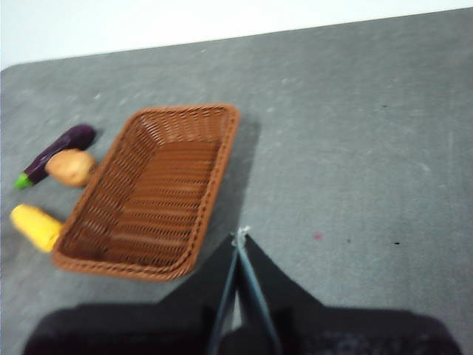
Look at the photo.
**Question:** Moving forward 0.4m along where it's aimed, does the hand stay short of the basket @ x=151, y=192?
**Answer:** nope

**Question:** Must the jaws be moved left so they line up with the basket?
**Answer:** yep

